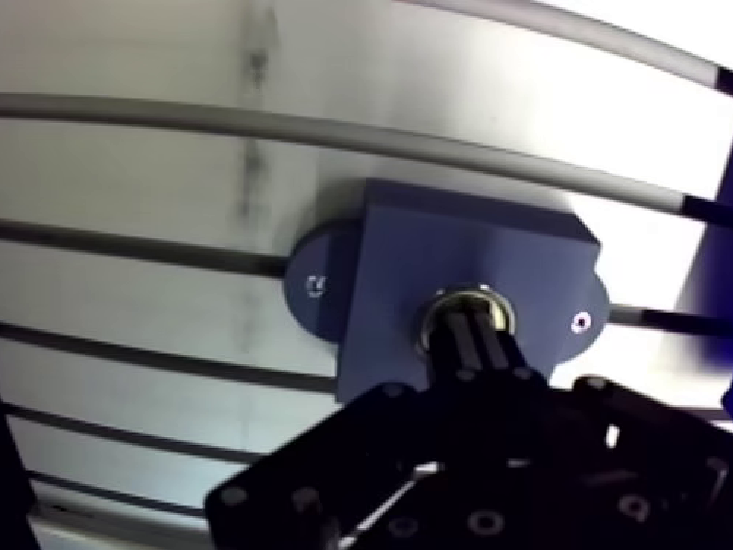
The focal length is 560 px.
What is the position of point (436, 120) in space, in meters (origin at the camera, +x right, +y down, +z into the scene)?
(0.022, -0.048, 0.170)

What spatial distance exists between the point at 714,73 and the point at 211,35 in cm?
17.6

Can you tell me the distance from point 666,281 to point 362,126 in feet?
0.434

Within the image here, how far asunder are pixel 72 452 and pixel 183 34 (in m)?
0.207

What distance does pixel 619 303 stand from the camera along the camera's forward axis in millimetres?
215

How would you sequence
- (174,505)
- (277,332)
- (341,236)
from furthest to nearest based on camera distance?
(174,505)
(277,332)
(341,236)

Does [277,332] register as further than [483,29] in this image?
Yes

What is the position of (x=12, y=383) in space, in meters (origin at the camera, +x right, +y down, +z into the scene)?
(-0.167, 0.051, 0.223)

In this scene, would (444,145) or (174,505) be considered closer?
(444,145)

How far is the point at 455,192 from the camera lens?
181 millimetres

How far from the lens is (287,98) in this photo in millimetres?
167

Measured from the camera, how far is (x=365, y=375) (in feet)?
0.610

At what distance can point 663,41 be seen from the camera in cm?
15.6

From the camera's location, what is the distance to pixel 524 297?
0.572ft

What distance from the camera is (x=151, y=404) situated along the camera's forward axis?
22.7 centimetres

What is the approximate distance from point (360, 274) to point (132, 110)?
0.312 feet

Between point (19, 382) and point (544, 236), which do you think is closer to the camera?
point (544, 236)

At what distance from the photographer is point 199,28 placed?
0.508 feet

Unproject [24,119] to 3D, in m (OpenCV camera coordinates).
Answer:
(-0.121, -0.055, 0.166)

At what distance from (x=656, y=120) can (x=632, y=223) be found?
0.039 m

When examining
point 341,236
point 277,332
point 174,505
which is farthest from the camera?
point 174,505

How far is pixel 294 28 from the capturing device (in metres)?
0.156

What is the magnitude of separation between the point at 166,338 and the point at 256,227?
0.062m
